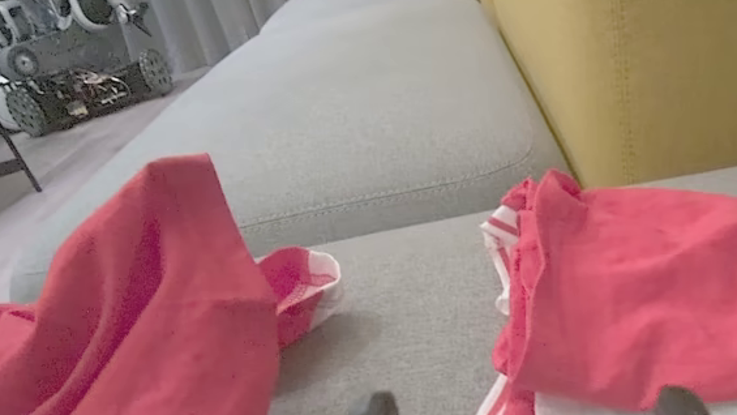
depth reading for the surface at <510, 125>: 0.67 m.
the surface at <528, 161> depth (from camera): 0.62 m.
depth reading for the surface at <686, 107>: 0.50 m.
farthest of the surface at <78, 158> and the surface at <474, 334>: The surface at <78, 158>.
